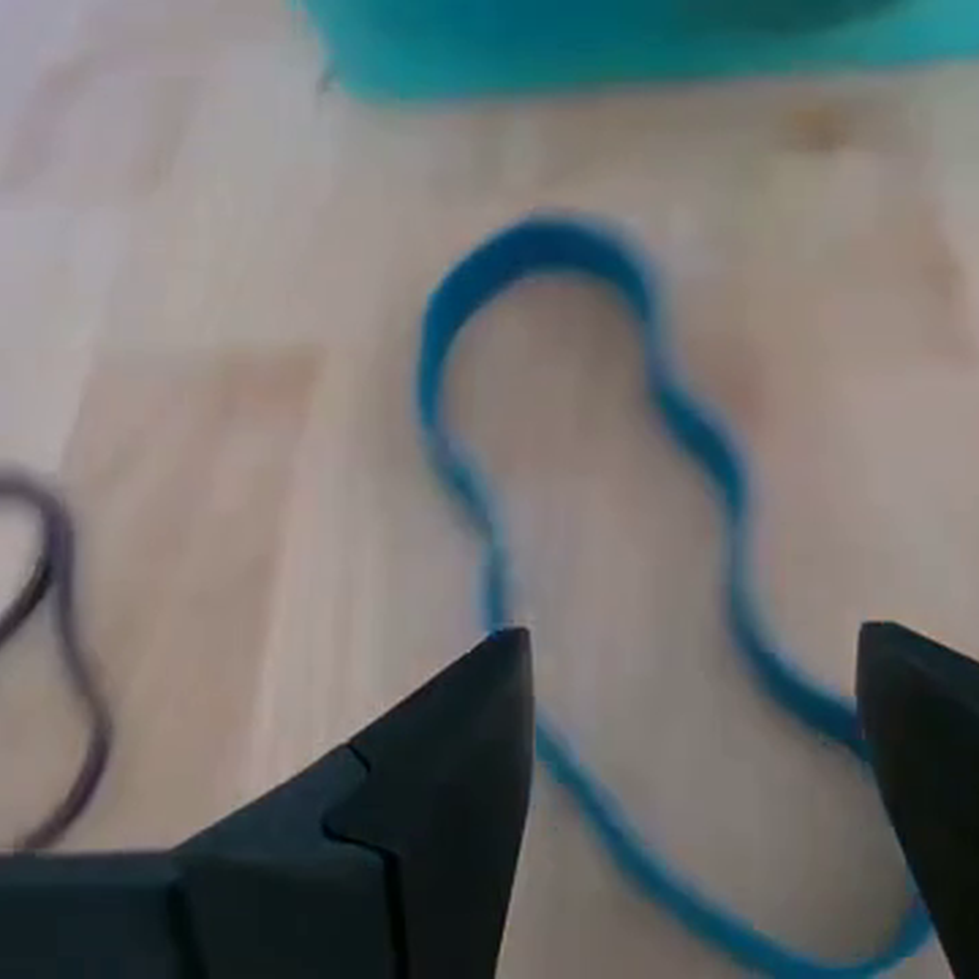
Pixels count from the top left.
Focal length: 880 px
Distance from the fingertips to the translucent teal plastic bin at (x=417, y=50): 17.7 cm.
